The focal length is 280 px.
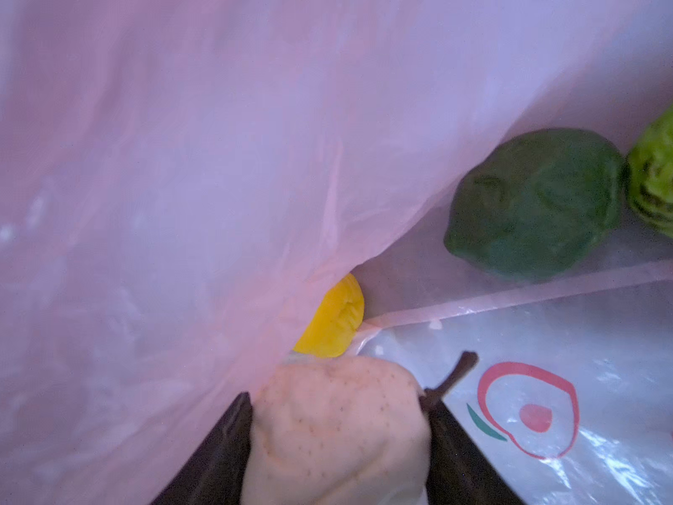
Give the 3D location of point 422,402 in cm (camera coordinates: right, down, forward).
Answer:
(2.6, 4.2, 8.6)

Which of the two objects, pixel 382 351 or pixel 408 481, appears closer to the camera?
pixel 408 481

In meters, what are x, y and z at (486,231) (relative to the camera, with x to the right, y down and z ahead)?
(0.074, -0.010, 0.141)

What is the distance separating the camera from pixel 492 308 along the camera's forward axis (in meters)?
0.184

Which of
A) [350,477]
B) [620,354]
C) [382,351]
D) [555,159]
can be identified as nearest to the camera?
[350,477]

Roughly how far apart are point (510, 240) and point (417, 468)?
4.07 inches

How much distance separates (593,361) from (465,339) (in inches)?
2.50

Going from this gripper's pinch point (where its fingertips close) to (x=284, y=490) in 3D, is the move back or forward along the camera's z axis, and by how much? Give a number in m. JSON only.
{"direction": "back", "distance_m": 0.026}

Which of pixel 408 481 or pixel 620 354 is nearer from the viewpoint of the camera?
pixel 408 481

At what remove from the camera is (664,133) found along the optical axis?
0.114 meters

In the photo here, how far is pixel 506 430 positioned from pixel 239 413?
171 mm

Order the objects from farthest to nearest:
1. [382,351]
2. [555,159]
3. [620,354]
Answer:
[382,351] → [620,354] → [555,159]

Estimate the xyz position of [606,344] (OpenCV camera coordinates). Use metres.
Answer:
(0.145, 0.046, 0.156)

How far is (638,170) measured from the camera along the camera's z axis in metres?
0.122

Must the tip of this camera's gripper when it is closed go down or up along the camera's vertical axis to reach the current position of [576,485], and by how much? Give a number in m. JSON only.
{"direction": "down", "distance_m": 0.069}

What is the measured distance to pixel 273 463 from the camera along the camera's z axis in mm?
71

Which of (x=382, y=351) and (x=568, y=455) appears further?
(x=382, y=351)

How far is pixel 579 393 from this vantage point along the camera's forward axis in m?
0.160

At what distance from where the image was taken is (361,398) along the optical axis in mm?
77

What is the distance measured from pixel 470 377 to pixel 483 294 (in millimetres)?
51

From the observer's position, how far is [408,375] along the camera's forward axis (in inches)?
3.30

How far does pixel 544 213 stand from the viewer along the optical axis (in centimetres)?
12.9

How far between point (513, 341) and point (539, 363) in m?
0.016

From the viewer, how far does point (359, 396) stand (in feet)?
0.254

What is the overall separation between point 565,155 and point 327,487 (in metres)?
0.150

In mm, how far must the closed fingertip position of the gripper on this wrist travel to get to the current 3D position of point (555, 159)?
136

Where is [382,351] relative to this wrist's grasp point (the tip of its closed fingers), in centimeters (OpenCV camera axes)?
(3.8, 2.3, 12.5)
